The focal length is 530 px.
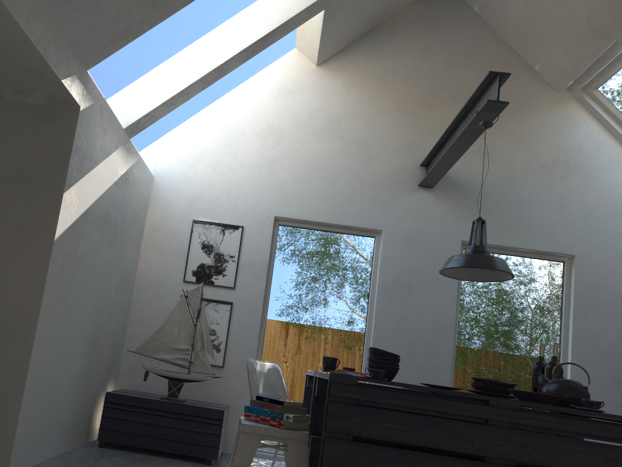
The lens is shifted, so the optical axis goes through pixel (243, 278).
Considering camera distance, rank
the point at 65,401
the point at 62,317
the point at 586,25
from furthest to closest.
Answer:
the point at 586,25 > the point at 65,401 > the point at 62,317

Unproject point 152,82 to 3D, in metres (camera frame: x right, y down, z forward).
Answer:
(-0.69, -1.49, 4.03)

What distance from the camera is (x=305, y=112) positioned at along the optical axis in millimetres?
4998

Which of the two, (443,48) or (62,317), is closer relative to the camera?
(62,317)

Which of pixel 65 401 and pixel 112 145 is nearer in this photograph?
pixel 65 401

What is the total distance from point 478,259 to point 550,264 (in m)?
2.10

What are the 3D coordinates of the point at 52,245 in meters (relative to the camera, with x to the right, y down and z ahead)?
(-1.10, -0.19, 3.03)

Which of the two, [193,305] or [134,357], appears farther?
[134,357]

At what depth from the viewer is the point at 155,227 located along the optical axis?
16.0 ft

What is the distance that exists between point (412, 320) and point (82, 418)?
9.32 feet

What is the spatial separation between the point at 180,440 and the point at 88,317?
1.13 m

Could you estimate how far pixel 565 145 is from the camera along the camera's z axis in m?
4.83

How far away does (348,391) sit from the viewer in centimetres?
230

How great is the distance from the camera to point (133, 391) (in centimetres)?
447

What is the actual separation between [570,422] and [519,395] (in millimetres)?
247

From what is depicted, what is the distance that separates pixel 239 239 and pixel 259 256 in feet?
0.81

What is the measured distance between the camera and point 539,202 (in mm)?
4751

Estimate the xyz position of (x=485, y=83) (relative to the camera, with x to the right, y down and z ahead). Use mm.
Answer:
(1567, -1261, 3435)

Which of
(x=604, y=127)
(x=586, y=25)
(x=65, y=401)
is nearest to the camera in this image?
(x=65, y=401)

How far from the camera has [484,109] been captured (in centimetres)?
338

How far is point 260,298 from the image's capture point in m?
4.73

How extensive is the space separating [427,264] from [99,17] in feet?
10.7

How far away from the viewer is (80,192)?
10.9 feet
